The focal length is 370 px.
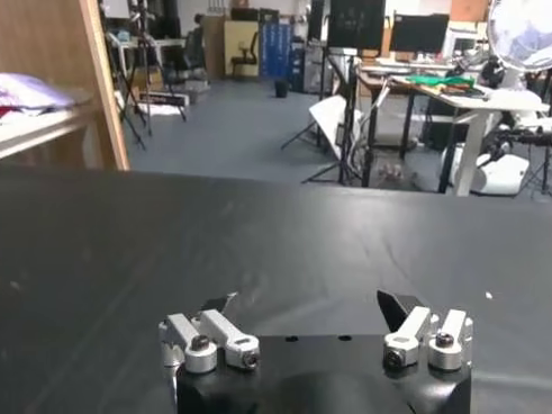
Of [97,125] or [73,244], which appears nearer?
[73,244]

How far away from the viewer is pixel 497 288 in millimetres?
359

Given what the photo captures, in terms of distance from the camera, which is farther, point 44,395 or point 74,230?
point 74,230

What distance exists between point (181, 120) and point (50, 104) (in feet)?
11.34

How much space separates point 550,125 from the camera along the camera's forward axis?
1.25 metres

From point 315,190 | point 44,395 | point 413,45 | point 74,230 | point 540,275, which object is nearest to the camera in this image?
point 44,395

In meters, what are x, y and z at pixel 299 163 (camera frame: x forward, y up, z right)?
(3.125, 0.362, 0.201)

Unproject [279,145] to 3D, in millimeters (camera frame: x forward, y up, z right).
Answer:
(3546, 580, 35)

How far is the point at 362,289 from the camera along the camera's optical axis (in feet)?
1.17

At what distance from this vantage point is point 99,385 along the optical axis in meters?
0.27

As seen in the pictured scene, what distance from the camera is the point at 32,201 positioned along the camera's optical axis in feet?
1.74

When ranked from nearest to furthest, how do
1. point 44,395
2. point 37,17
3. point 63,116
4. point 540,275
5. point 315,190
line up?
point 44,395
point 540,275
point 315,190
point 63,116
point 37,17

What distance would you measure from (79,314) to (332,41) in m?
2.06

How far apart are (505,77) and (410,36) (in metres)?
2.38

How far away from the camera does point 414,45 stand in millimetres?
3518

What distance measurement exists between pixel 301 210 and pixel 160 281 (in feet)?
0.70

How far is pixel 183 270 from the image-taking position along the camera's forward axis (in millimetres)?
387

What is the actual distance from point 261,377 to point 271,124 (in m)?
4.28

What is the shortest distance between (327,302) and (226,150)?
3.17 m

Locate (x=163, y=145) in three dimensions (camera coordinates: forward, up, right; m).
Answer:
(3.512, 0.569, -1.045)

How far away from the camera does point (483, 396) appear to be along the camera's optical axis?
0.25 metres

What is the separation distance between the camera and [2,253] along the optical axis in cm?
41.5

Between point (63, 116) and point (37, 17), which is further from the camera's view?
point (37, 17)
